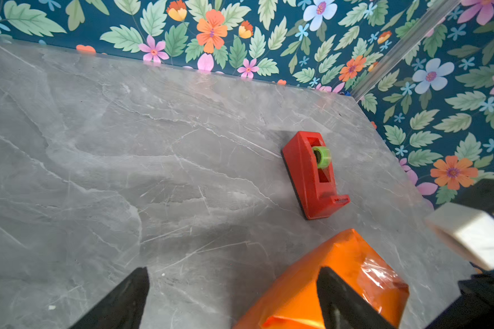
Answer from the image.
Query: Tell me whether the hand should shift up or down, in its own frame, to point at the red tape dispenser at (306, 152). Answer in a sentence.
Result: To aim directly at the red tape dispenser at (306, 152), the end effector must shift, in its own frame, down.
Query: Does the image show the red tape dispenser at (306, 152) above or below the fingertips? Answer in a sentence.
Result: In the image, the red tape dispenser at (306, 152) is above the fingertips.
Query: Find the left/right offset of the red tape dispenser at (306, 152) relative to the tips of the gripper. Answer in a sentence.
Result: Laterally, the red tape dispenser at (306, 152) lies away from the gripper tips by 13.2 centimeters right.
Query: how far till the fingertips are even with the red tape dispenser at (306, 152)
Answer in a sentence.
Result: Only counting the approach direction, the red tape dispenser at (306, 152) is forward of the fingertip plane by 26.9 centimeters.
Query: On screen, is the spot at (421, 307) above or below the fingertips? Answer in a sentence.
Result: The spot at (421, 307) appears below the fingertips in the camera image.
